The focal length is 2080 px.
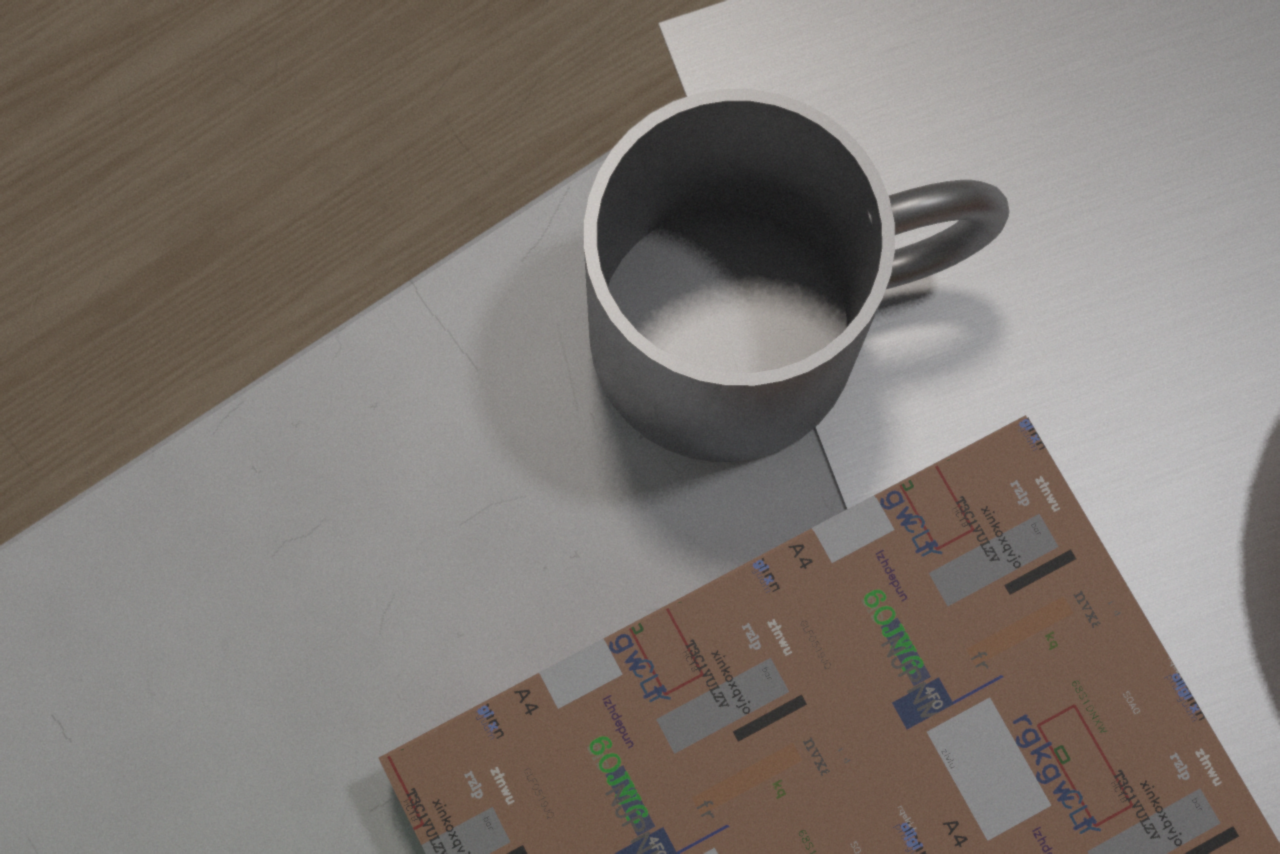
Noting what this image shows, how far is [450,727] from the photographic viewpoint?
0.53 m

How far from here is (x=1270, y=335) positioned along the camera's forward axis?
58.1 cm

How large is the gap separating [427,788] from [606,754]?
4.6 cm

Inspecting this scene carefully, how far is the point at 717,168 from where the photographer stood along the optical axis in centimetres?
55.1

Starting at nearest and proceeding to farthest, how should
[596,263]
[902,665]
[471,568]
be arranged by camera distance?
[596,263]
[902,665]
[471,568]

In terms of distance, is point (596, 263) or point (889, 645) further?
point (889, 645)

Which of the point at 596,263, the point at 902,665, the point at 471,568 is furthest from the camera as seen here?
the point at 471,568

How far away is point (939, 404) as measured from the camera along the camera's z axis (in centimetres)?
57.6

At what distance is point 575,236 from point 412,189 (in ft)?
2.18

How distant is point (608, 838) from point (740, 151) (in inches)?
7.02

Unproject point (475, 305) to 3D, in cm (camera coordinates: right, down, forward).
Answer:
(-4.6, -3.4, 58.3)

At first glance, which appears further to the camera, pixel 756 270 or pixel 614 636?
pixel 756 270

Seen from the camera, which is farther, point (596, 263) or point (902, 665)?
point (902, 665)

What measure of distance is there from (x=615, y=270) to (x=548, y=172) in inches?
26.43

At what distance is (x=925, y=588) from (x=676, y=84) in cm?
76.2

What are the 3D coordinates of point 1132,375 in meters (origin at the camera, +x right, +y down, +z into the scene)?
(0.137, -0.014, 0.578)

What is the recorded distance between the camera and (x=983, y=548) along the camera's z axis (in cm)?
53.8

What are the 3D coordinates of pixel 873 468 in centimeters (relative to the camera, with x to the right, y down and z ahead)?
(6.4, 1.1, 57.2)

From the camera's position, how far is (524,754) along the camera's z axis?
0.53 metres

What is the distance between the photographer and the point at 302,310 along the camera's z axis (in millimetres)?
1220

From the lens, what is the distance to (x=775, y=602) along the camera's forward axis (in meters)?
0.54

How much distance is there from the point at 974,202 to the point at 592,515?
5.37 inches

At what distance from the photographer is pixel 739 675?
1.740ft
